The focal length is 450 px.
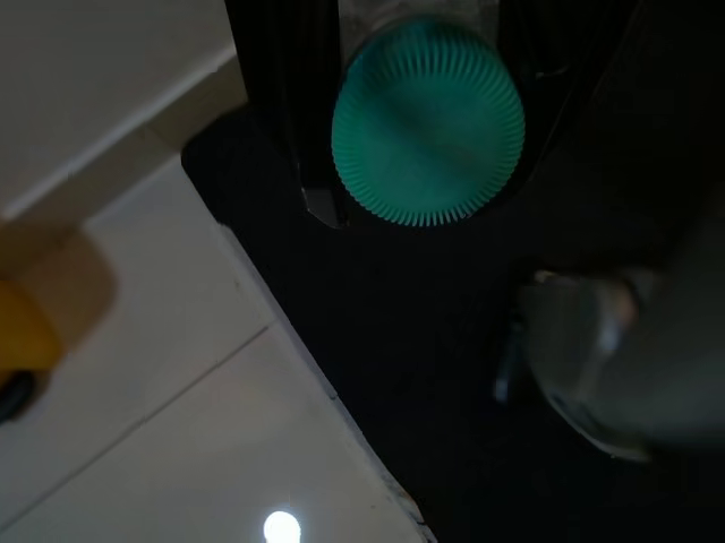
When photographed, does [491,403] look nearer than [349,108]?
No

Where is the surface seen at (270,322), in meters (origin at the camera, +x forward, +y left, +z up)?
(0.540, 0.111, -0.053)

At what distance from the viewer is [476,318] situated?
1.584ft

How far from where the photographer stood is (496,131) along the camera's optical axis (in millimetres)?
70

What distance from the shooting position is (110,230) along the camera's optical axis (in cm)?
61.5

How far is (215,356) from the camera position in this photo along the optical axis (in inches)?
21.60

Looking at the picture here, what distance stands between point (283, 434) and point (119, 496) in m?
0.223

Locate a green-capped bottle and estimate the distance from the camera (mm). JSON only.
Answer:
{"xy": [428, 119], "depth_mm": 68}

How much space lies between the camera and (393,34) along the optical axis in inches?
2.49

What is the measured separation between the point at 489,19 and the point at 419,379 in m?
0.442

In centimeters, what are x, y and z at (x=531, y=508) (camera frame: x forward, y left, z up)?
(43.0, -16.4, -22.2)

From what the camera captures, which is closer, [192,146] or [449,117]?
[449,117]

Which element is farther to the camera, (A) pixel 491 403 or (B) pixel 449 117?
(A) pixel 491 403

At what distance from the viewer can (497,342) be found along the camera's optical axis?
471mm

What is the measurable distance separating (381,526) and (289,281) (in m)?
0.284

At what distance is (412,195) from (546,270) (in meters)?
0.441

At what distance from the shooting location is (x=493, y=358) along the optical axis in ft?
1.538

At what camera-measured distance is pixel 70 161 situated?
21.21 inches
